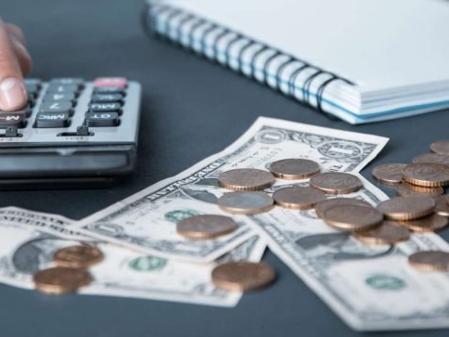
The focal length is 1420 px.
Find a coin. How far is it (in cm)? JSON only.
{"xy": [242, 276], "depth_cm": 45.4}
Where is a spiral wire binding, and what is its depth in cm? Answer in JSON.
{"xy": [259, 73], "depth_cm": 64.4}
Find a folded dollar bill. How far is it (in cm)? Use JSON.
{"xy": [202, 187], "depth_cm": 52.0}
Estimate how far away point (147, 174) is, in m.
0.536
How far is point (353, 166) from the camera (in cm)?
53.4
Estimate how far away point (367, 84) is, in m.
0.589
